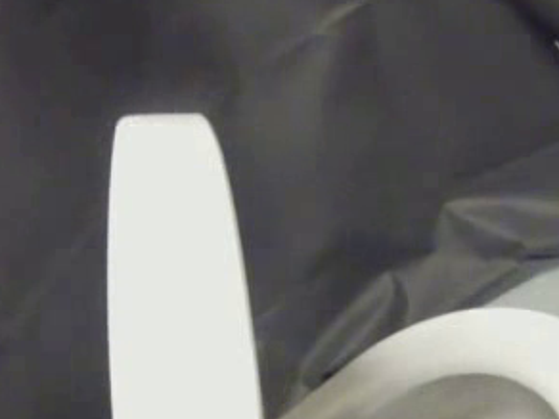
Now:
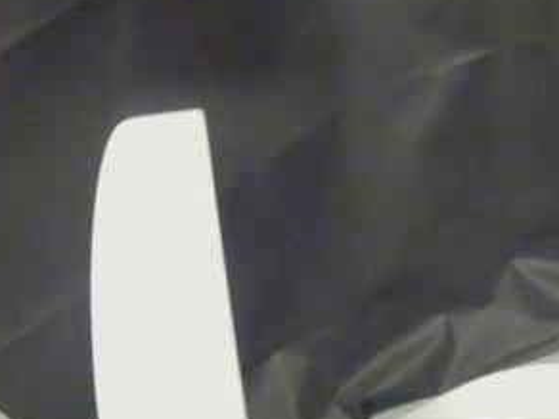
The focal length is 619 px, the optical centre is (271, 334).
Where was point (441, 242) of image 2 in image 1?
[365, 202]
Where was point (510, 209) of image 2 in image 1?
[427, 156]
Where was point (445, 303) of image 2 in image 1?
[387, 260]
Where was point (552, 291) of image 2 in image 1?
[491, 228]
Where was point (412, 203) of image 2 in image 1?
[325, 169]
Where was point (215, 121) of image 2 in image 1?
[101, 128]
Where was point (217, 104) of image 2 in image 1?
[98, 111]
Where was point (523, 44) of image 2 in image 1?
out of view
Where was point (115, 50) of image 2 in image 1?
out of view
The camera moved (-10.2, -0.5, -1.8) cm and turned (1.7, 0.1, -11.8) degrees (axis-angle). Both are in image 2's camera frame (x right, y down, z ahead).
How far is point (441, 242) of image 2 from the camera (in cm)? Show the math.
Same point in image 1: (365, 202)
Lens distortion: too large to triangulate
Depth by eye ~ 115.3 cm
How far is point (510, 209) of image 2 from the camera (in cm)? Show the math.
Same point in image 1: (427, 156)
Lens distortion: too large to triangulate
Depth by eye ~ 108.7 cm
